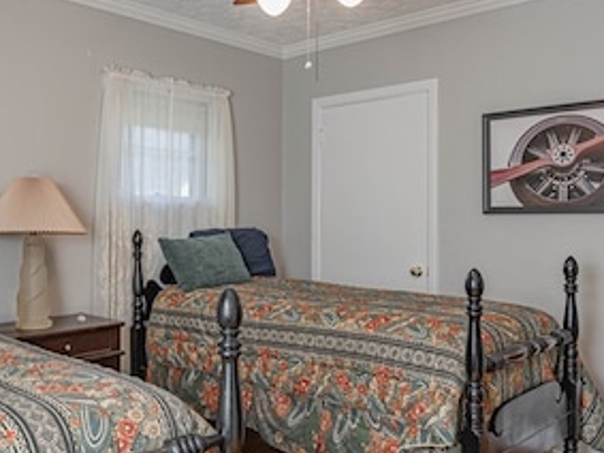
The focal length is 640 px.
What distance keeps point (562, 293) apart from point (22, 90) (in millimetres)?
3116

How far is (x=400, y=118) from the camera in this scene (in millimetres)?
4312

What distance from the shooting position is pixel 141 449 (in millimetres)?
1367

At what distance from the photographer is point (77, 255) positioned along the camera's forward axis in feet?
11.6

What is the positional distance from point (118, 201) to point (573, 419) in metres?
2.59

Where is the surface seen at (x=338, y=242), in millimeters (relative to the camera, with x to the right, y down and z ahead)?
(231, 113, 4640)

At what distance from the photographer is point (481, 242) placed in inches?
157

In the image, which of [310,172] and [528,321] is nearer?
[528,321]

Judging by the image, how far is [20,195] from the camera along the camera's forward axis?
9.80 ft

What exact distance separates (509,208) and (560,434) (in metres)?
1.31

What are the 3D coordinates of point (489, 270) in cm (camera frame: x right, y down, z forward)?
(106, 25, 396)

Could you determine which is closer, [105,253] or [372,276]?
[105,253]

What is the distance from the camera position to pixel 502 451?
2556 mm

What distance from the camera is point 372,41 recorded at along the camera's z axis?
4.43m

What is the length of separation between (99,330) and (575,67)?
2871 mm

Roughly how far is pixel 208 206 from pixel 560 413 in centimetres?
235

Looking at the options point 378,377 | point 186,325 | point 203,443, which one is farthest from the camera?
point 186,325

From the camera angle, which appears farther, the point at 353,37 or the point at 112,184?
the point at 353,37

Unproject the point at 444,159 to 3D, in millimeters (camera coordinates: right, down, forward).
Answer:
(849, -415, 4122)

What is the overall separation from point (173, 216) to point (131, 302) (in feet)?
2.04

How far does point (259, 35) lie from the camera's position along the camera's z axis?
4.51 m

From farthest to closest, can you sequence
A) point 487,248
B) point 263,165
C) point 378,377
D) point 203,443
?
point 263,165, point 487,248, point 378,377, point 203,443

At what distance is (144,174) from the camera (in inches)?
152
